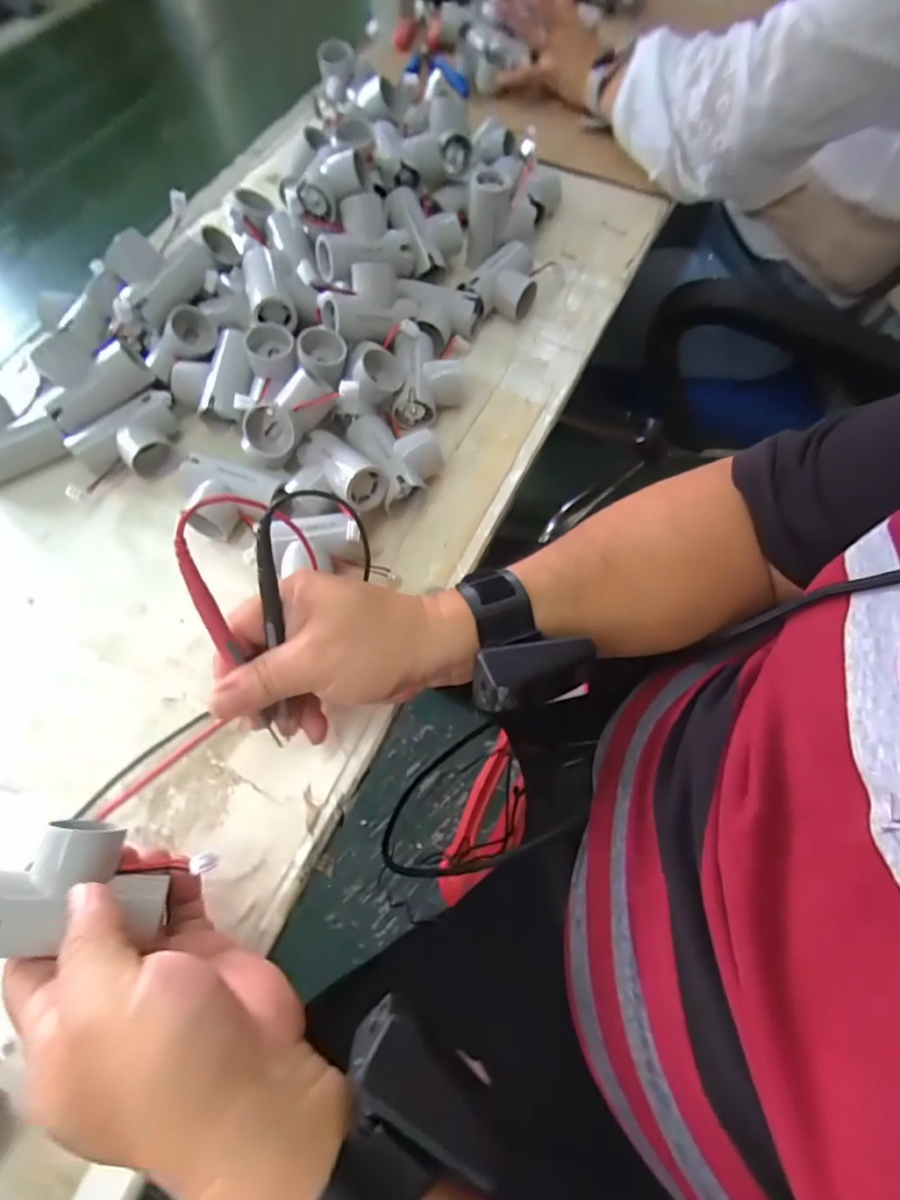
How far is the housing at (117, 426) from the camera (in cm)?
40.7
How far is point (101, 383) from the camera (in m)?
0.381
